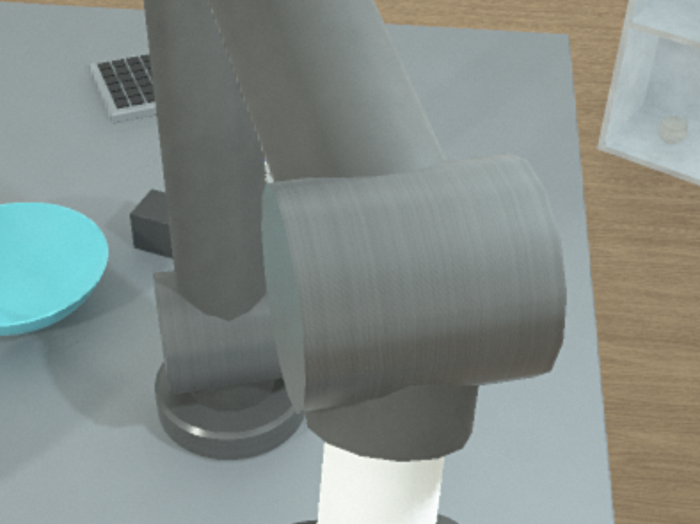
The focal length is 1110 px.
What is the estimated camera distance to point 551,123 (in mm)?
1369

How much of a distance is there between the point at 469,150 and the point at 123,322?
47.7cm

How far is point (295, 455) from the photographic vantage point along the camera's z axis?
0.956m

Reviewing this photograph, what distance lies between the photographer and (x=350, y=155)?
0.490 metres

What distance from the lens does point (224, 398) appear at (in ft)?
3.072

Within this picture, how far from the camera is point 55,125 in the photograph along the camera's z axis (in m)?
1.344

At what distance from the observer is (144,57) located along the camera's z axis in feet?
4.718

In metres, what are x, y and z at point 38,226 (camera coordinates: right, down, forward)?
(-0.326, -0.037, 1.145)

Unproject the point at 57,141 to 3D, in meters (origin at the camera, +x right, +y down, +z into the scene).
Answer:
(-0.350, -0.145, 1.318)

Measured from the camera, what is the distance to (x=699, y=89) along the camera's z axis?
8.846 ft

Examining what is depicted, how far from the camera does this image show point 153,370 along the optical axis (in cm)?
103.0

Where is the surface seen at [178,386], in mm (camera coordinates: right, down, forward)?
(-140, 102, 898)

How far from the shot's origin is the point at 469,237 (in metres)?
0.459
